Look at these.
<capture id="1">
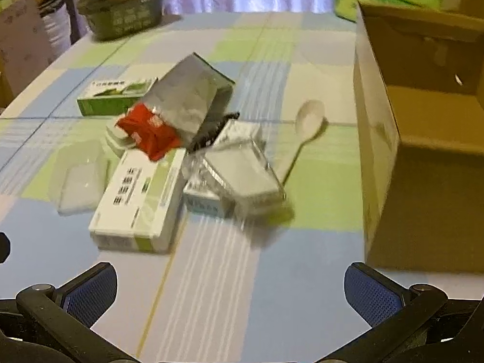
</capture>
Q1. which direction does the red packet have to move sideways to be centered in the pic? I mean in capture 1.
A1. right

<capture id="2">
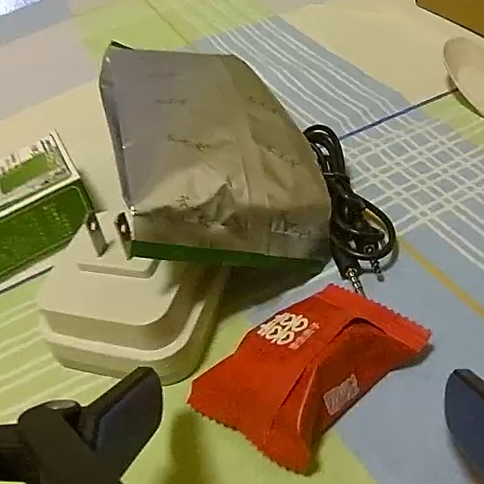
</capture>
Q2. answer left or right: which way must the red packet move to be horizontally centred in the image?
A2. left

